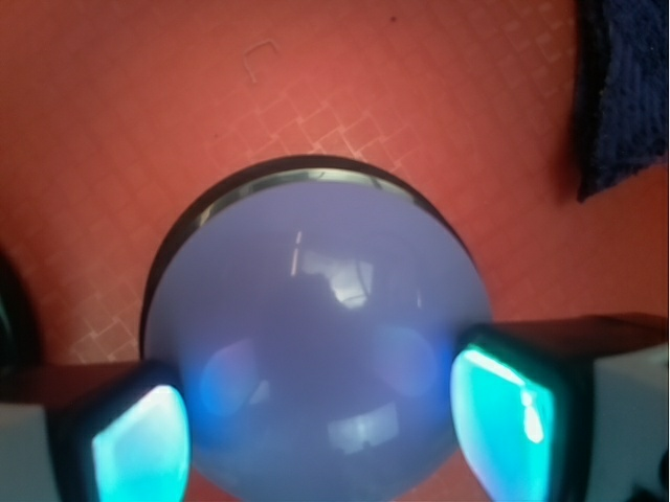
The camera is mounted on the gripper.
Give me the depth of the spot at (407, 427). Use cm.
It's about 6.5cm away.

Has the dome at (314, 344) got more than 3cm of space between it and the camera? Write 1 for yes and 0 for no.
1

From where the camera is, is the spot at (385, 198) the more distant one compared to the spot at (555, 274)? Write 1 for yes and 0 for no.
0

